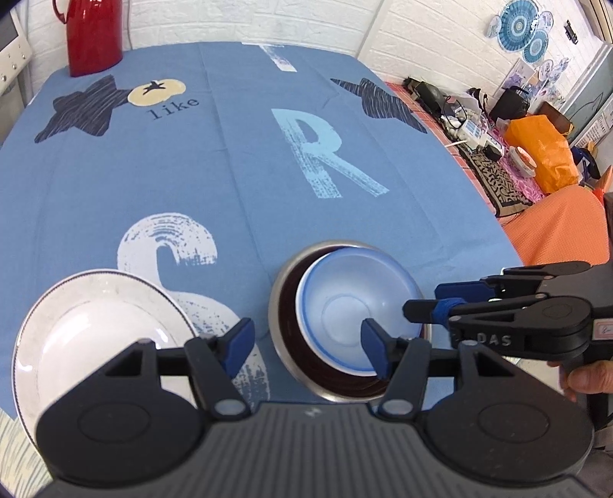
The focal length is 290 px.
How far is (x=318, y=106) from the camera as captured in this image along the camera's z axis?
47.7 centimetres

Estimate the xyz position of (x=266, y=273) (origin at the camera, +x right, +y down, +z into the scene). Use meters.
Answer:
(-0.049, 0.019, 0.277)

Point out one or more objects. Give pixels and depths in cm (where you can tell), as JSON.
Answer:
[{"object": "white bowl", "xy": [345, 313], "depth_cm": 26.2}, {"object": "red jug", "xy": [91, 34]}]

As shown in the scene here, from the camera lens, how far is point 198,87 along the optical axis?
1.362 feet

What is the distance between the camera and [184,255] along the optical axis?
259 mm

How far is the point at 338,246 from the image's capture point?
0.834ft

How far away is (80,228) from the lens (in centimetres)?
23.1

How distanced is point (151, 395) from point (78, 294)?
0.195 metres

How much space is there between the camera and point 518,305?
0.460ft

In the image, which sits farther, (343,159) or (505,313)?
(343,159)

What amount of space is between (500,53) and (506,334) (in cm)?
139.4

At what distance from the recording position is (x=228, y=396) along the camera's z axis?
0.063m

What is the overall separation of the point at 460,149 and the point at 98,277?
92.1cm

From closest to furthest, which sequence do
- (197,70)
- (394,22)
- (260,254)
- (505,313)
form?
1. (505,313)
2. (260,254)
3. (197,70)
4. (394,22)

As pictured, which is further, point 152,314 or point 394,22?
point 394,22

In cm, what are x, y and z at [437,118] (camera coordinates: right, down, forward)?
(41.1, -46.0, 83.0)

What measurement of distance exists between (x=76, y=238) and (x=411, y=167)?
19.55 inches

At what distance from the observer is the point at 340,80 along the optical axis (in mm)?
583
